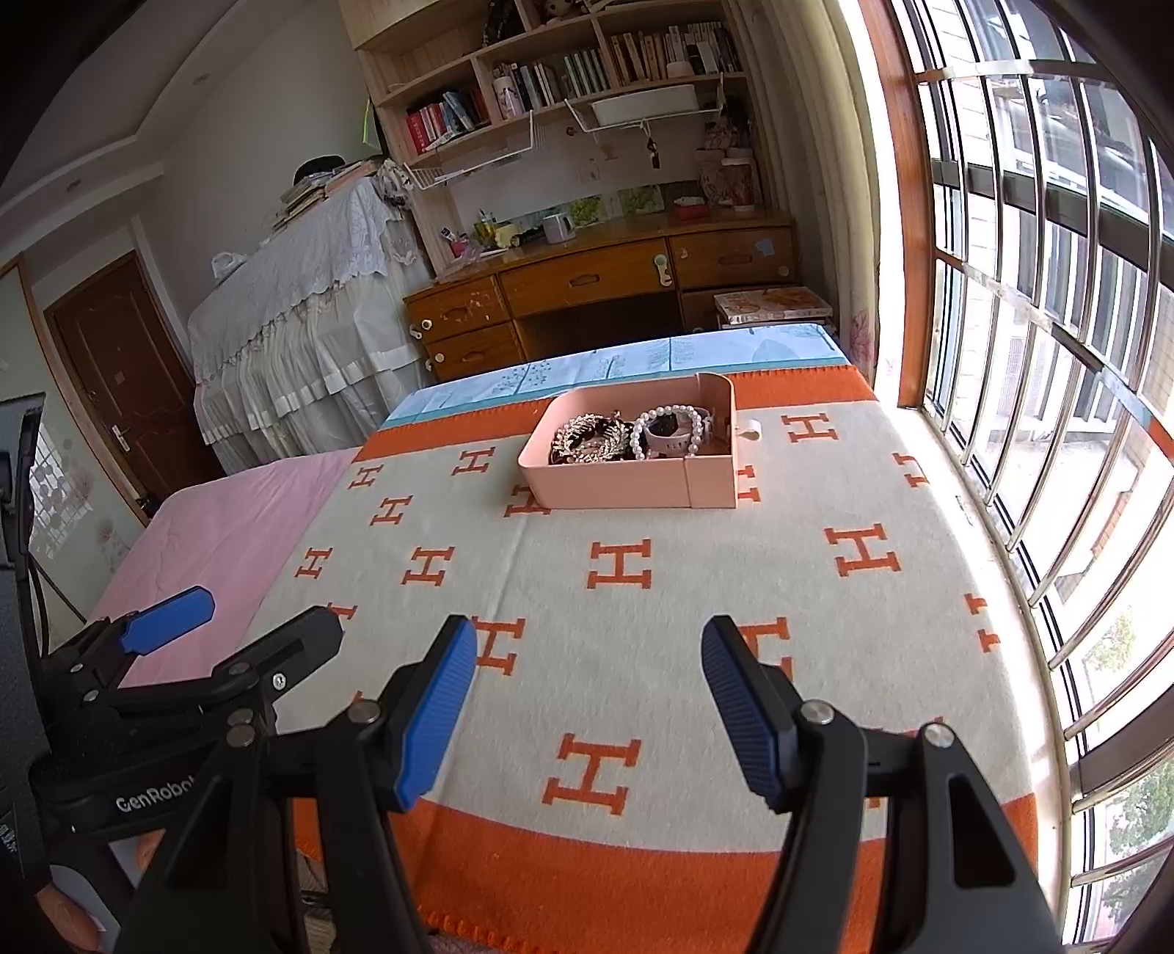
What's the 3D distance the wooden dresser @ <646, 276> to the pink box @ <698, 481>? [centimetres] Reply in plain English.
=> Estimated: 97.7cm.
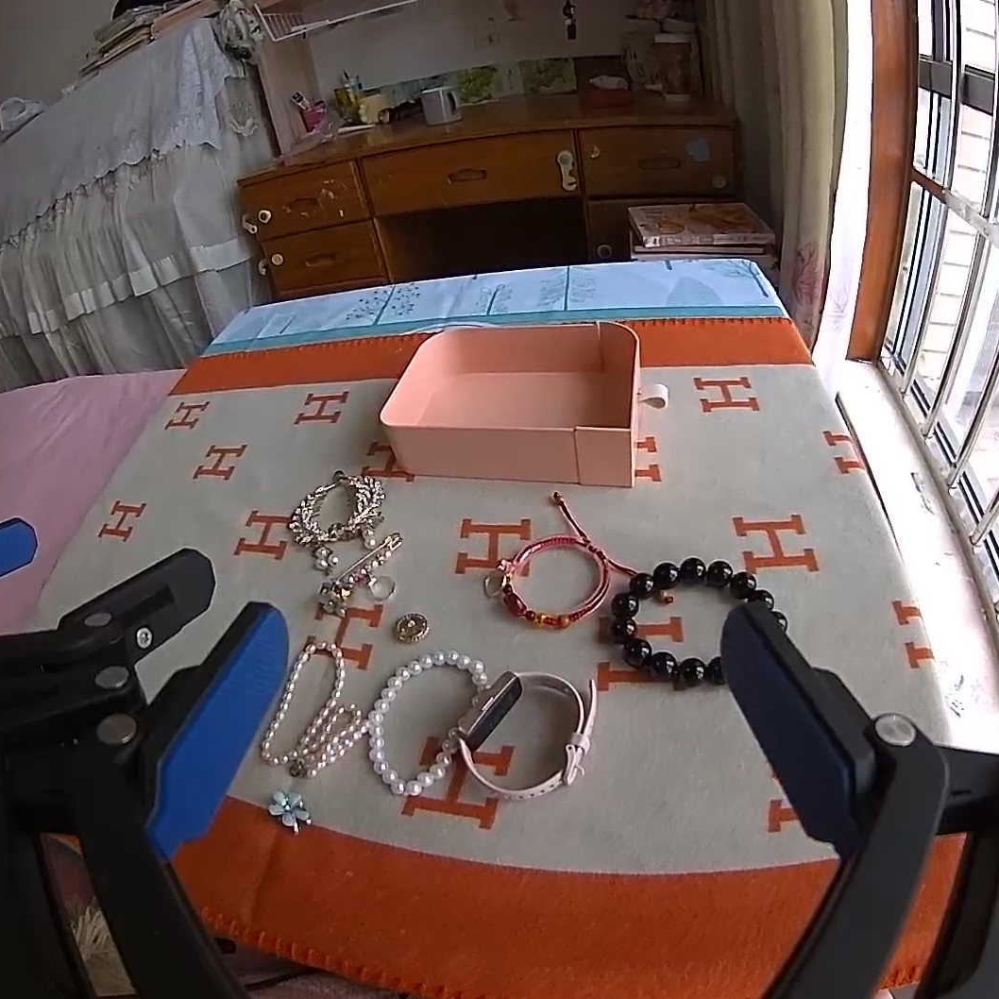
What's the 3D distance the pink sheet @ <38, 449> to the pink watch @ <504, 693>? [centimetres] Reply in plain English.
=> Estimated: 103.0cm.
